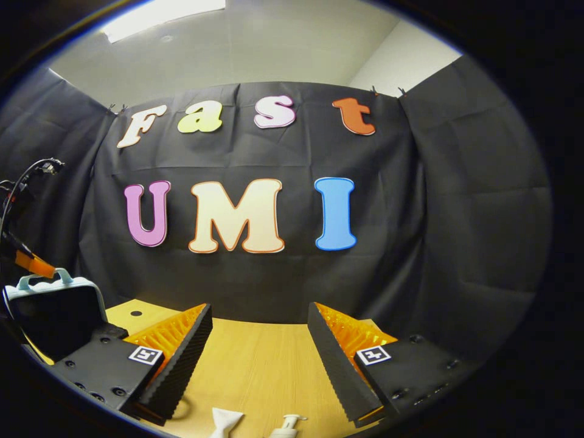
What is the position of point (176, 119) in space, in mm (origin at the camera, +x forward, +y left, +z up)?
(800, 601, 635)

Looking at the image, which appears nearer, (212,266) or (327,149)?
(212,266)

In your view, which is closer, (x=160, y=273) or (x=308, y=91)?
(x=160, y=273)

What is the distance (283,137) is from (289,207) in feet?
1.23

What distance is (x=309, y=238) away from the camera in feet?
2.52

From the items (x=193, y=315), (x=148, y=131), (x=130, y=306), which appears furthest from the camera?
(x=148, y=131)

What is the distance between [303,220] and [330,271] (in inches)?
10.25

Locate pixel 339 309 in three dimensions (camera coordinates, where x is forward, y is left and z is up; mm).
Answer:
(754, -223, -440)

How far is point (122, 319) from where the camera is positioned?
1.514ft

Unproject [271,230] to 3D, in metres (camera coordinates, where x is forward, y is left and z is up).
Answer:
(0.750, 0.080, -0.052)

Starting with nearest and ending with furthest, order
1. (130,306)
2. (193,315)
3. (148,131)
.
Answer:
1. (193,315)
2. (130,306)
3. (148,131)

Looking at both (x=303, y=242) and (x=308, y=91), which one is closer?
(x=303, y=242)

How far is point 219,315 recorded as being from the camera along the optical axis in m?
0.70

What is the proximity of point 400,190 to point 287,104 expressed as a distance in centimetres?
73.9

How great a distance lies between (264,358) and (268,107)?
3.977 feet

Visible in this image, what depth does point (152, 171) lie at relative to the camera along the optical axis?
0.73 metres

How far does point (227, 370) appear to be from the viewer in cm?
36.9

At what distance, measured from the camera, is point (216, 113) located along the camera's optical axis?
829mm

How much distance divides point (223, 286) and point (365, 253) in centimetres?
61.1

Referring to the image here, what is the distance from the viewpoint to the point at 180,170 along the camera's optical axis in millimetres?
743

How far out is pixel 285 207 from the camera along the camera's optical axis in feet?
2.53

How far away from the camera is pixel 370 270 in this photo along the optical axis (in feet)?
2.54

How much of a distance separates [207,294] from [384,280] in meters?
0.78
